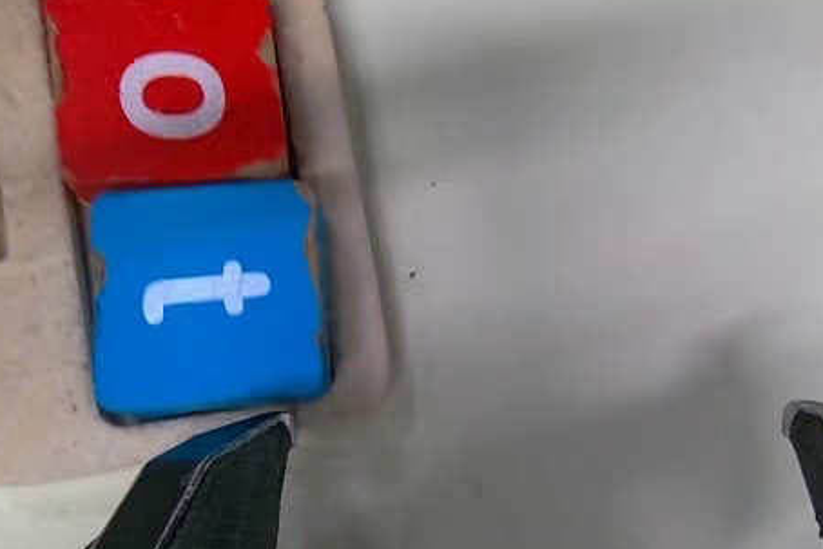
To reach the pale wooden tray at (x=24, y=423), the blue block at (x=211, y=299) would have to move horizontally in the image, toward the left.
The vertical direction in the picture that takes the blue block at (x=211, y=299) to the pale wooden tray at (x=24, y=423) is down.
